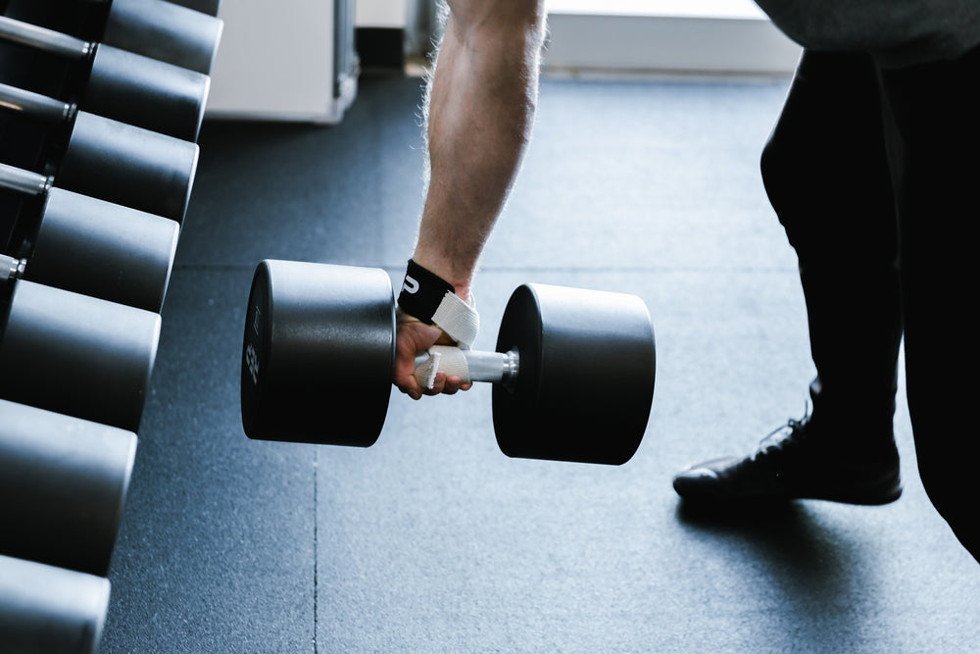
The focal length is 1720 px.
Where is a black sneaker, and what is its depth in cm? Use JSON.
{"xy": [793, 473], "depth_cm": 209.4}
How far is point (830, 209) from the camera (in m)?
1.91
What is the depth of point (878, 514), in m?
2.16
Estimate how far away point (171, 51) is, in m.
1.78
